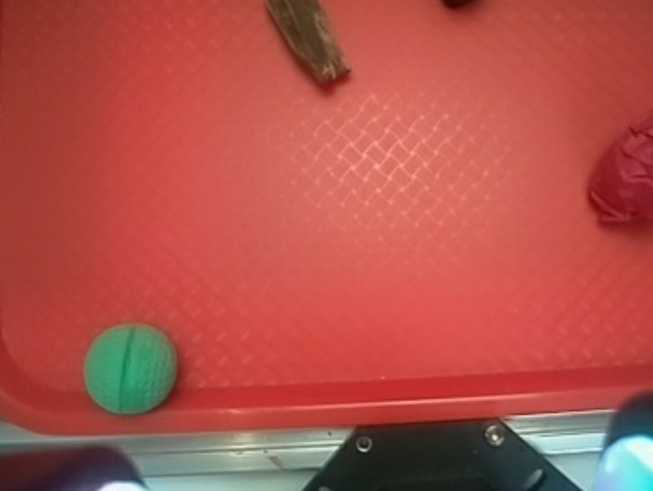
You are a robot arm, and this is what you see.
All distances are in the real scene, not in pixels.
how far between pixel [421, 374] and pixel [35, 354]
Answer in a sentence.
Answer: The segment joining pixel [421, 374] and pixel [35, 354] has a length of 19.1 cm.
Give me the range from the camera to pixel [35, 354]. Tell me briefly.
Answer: The depth of pixel [35, 354] is 30.3 cm.
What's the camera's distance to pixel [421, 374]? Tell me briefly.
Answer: Pixel [421, 374] appears at a camera distance of 28.5 cm.
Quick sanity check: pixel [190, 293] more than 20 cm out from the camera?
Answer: Yes.
